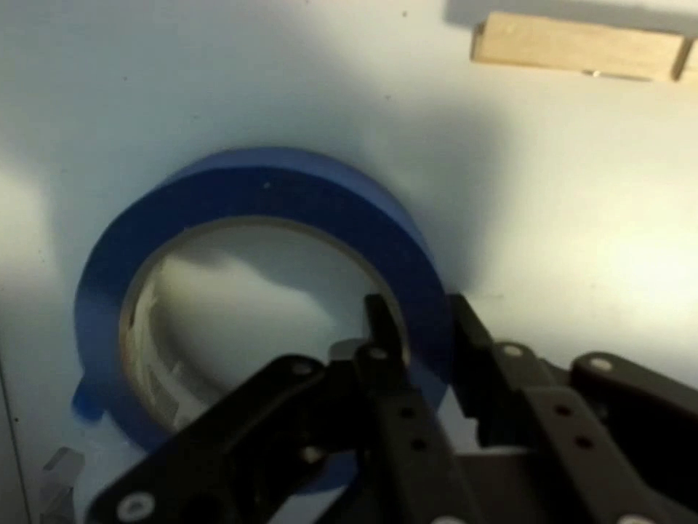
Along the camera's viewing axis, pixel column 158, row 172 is 16.0 centimetres out.
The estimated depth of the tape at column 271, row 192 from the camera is 13.2 centimetres.
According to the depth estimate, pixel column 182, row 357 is 18.4 centimetres from the camera.
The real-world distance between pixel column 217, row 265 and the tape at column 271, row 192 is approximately 4.9 centimetres.
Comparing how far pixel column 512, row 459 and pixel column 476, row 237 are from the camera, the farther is pixel column 476, row 237.
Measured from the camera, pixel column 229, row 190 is 13.3 centimetres away.
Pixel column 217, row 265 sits 17.1 centimetres from the camera.
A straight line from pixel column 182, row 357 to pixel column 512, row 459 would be 12.4 centimetres long.
